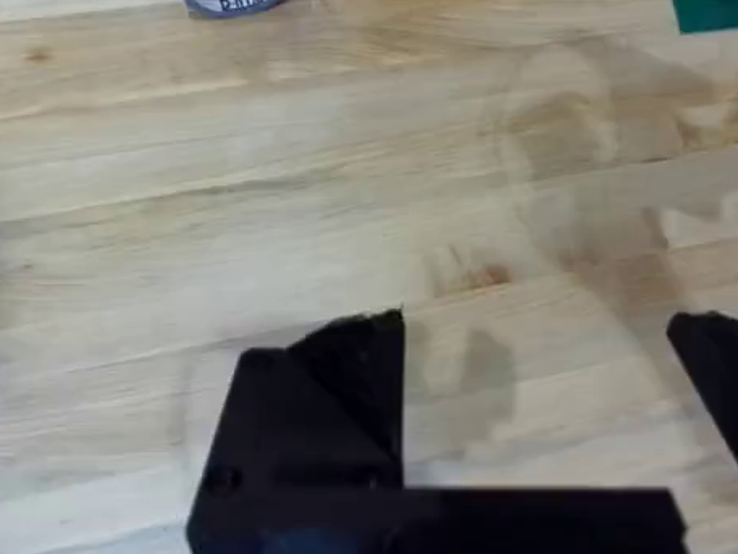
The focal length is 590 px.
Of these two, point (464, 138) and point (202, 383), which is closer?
point (202, 383)

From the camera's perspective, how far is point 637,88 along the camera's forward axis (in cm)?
58.1

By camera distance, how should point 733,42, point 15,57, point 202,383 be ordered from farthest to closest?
point 733,42
point 15,57
point 202,383

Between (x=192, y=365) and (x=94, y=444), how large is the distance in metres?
0.100

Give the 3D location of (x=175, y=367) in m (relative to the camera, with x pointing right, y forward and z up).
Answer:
(-0.165, 0.513, -0.077)

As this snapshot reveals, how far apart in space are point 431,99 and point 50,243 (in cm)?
36.5

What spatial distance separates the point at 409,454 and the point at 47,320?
328 mm

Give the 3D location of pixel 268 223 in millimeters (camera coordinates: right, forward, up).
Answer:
(-90, 537, 48)

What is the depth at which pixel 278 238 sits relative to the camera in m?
0.535

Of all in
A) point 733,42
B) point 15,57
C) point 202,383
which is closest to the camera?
point 202,383

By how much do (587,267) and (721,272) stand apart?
0.450 ft

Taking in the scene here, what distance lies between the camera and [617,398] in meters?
0.531

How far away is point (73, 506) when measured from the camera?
19.36 inches

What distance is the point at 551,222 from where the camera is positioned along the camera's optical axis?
554 mm

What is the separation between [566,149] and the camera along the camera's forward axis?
566mm

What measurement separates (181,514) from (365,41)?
45.6 centimetres

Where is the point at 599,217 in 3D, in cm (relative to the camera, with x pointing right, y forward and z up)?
(22.4, 55.7, 5.8)

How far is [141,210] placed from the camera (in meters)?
0.532

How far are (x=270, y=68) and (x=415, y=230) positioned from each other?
20.4 centimetres

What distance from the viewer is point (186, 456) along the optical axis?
1.649 ft

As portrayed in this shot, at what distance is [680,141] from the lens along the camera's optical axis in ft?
1.885

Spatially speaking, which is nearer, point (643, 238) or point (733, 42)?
point (643, 238)
